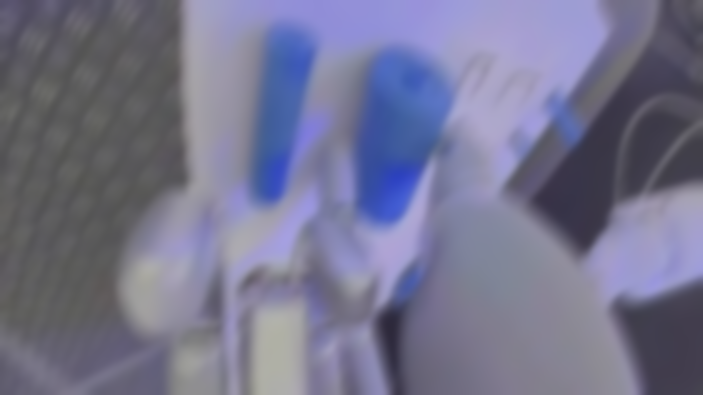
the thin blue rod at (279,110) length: 5 cm
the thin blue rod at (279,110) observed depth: 8 cm
